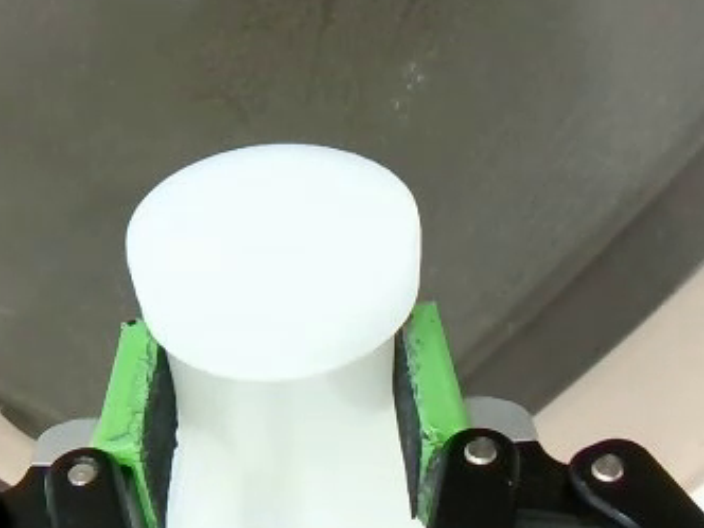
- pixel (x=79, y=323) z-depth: 30 cm
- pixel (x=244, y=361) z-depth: 12 cm
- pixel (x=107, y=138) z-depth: 25 cm
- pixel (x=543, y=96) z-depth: 24 cm
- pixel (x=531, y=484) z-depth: 11 cm
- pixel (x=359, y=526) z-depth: 14 cm
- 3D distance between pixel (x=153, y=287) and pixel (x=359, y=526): 6 cm
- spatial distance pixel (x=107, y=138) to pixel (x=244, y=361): 16 cm
